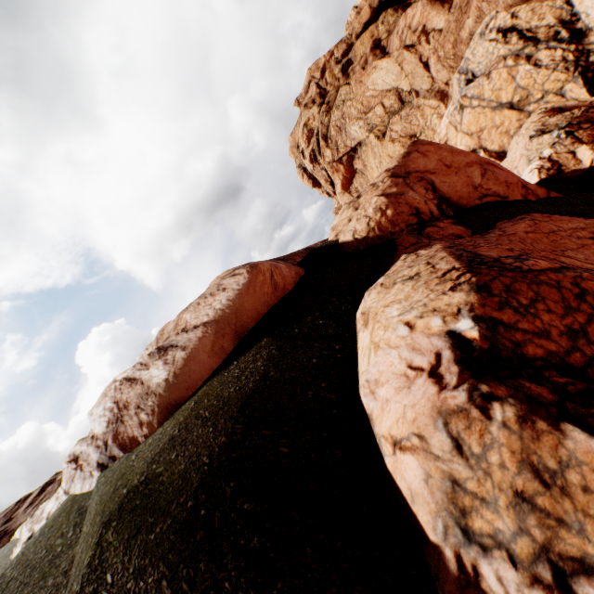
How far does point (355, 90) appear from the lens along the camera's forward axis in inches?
1384

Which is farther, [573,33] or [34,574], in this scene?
[573,33]

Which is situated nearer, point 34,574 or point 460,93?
point 34,574

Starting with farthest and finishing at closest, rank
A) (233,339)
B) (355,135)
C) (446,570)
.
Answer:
1. (355,135)
2. (233,339)
3. (446,570)

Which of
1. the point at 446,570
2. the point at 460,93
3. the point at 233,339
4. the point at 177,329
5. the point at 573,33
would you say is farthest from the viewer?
the point at 460,93

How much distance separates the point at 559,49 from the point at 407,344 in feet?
85.1

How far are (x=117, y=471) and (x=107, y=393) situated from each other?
103 inches

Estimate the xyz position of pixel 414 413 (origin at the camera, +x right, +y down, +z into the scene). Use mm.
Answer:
(1086, 1078, 2748)

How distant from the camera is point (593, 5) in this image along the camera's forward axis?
55.9 ft

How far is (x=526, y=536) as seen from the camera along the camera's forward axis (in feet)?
6.90

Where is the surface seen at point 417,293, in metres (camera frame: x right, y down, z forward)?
(1.49, -0.04, 3.69)

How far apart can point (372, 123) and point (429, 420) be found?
38.6m

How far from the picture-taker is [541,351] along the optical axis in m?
2.73

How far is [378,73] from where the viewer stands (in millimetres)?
33062

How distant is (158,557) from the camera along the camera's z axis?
299 cm

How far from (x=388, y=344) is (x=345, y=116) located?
40087mm

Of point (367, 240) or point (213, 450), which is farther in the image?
point (367, 240)

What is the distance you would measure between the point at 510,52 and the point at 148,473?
29100mm

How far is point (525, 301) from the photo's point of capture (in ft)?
9.81

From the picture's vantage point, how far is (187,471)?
372cm

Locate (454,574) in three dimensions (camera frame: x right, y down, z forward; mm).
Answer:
(1191, 2104, 2248)

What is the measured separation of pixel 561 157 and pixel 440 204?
970cm

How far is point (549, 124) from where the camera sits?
46.6ft
